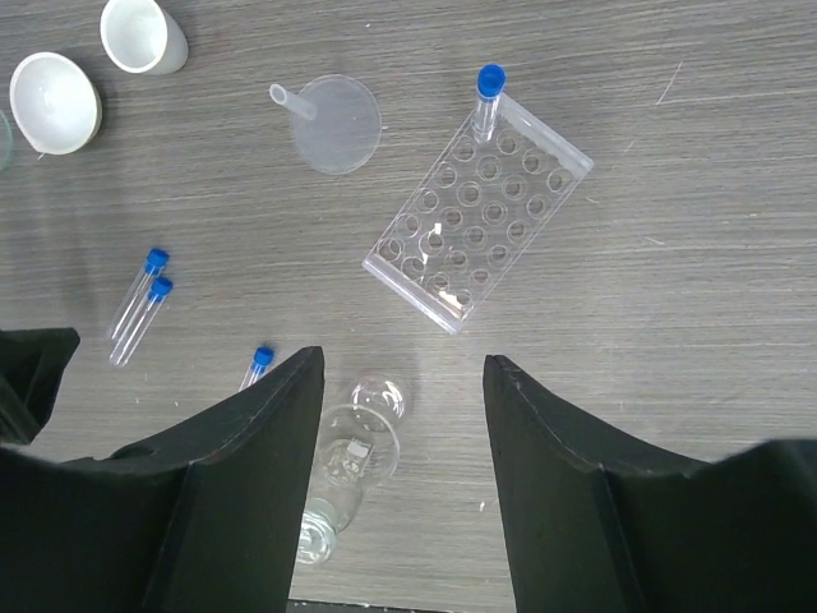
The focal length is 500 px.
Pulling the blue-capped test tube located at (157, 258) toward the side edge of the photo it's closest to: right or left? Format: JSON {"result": "left"}
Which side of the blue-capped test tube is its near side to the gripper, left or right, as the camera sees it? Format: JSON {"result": "right"}
